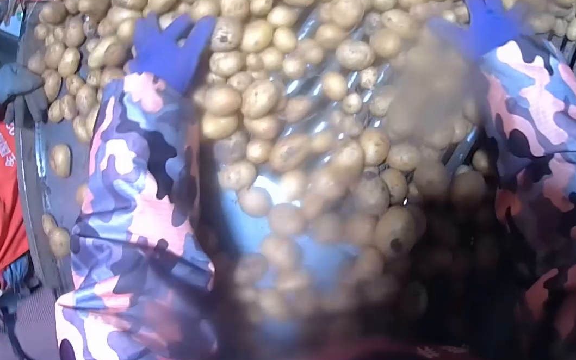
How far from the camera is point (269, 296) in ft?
1.496

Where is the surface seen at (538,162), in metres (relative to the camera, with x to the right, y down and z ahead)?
(0.229, -0.011, 0.246)

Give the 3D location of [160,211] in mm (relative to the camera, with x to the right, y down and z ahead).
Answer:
(-115, 30, 286)

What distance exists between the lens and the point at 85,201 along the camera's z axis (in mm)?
308

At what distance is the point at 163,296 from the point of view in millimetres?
258

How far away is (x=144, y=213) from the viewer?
280 millimetres

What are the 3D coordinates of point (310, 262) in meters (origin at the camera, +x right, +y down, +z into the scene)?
(0.030, 0.115, 0.459)

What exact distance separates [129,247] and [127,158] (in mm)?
81

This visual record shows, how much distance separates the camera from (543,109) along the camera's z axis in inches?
9.44

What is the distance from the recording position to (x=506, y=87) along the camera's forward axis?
0.894 feet

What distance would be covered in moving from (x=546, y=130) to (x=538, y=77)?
59mm

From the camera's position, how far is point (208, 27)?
356 millimetres

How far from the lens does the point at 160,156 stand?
0.304 m

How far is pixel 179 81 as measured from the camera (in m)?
0.348

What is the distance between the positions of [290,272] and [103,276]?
26.3cm
